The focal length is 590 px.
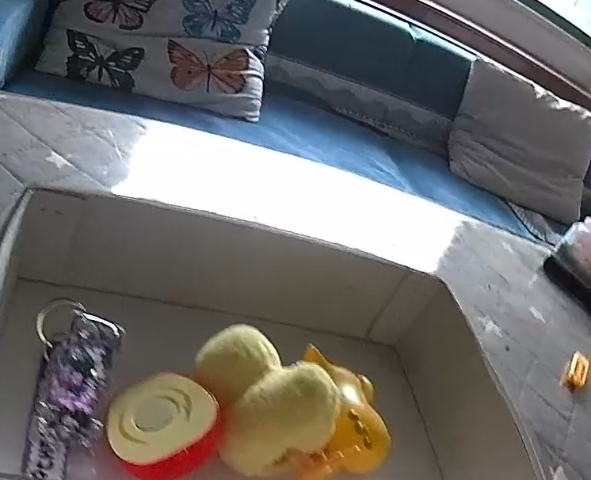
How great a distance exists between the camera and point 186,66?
4.962ft

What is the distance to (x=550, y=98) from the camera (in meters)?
2.002

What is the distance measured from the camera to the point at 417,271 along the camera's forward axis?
38.6 cm

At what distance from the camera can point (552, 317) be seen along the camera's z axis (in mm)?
602

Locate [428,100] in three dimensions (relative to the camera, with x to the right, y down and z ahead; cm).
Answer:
(45.9, -50.7, 200.6)

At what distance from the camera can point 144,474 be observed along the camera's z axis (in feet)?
0.768

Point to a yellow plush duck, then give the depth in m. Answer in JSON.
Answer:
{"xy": [267, 389], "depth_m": 0.261}

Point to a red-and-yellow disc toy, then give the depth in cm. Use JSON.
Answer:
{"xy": [165, 424], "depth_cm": 24.9}

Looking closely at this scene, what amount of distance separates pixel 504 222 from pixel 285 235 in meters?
1.586

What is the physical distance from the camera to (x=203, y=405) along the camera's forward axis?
25.6 cm

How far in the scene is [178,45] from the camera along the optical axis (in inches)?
59.20

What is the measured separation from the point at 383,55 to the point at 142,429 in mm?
1846

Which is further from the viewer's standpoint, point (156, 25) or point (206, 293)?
point (156, 25)

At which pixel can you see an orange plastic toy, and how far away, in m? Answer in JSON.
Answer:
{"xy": [358, 428], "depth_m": 0.287}

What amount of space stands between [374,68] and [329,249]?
5.533 ft

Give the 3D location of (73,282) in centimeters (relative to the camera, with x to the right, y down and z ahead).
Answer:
(-13.5, 2.2, 34.1)

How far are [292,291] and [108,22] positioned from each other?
52.23 inches

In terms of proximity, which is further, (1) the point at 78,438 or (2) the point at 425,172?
(2) the point at 425,172

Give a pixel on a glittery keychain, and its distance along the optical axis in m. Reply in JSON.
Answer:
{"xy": [77, 381], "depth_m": 0.251}

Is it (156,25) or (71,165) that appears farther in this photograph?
(156,25)

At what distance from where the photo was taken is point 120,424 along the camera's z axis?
25.3cm
